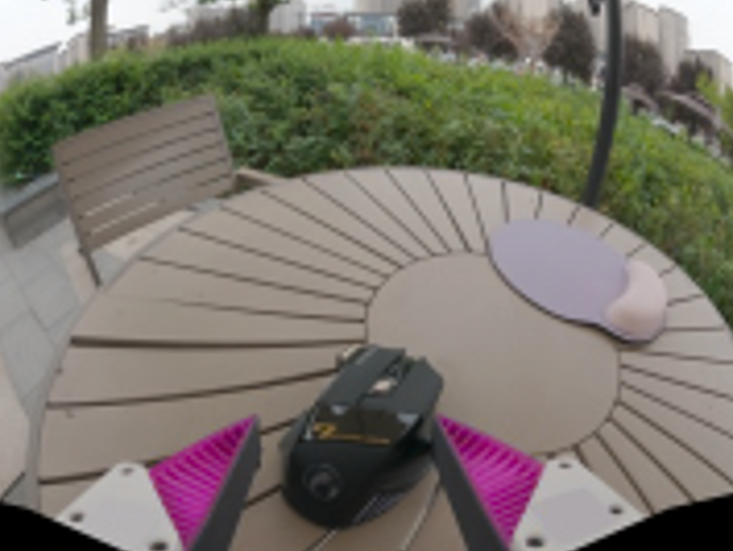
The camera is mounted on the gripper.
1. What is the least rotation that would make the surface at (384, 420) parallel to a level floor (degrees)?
7°
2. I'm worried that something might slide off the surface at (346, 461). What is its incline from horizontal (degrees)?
26°
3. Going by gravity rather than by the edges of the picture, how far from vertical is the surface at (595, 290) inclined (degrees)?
88°
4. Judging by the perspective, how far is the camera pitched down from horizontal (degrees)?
36°
